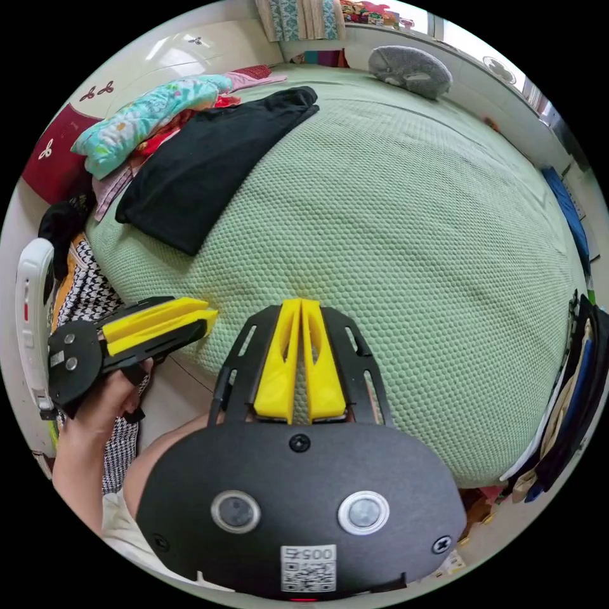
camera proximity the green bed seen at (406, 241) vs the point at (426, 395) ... point at (426, 395)
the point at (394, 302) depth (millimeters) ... 155
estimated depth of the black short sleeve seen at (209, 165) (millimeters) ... 186
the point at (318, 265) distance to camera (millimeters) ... 171
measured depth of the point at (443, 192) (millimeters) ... 173
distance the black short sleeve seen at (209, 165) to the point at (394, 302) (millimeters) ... 302
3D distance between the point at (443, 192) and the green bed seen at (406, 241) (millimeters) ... 128
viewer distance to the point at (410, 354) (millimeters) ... 140
